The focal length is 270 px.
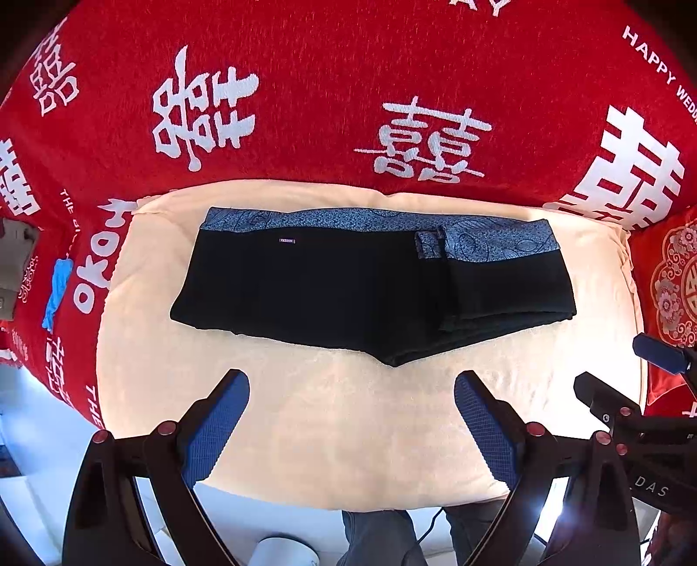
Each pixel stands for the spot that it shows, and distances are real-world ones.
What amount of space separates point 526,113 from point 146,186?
66.3 centimetres

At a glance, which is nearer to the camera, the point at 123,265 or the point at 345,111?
the point at 345,111

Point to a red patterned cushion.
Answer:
(671,283)

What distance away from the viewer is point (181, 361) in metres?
0.339

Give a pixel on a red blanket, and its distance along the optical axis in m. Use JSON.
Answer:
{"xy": [327, 65], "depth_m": 0.239}

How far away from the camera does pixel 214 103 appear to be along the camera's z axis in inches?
10.46

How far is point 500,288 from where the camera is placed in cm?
31.2

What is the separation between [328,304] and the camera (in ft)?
1.138

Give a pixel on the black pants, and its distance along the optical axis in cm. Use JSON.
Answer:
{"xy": [331, 292], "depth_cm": 35.2}

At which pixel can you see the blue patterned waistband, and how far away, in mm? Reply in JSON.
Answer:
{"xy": [349, 220], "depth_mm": 384}

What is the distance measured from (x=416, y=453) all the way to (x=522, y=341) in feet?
0.708

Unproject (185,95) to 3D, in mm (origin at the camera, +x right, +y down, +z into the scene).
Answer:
(-232, -284, 245)

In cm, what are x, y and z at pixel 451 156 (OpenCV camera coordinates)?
(14.8, -20.5, 33.5)

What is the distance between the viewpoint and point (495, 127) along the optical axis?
27.3 centimetres

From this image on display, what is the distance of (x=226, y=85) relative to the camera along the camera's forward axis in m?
0.248

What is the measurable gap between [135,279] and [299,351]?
13.37 inches

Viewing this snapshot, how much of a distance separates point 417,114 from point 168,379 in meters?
0.520

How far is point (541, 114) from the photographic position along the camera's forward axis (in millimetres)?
232

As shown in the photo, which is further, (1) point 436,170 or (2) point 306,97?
(1) point 436,170

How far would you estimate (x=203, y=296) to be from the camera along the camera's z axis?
33.2 centimetres

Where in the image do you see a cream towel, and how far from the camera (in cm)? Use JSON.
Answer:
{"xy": [349, 418], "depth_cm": 32.6}
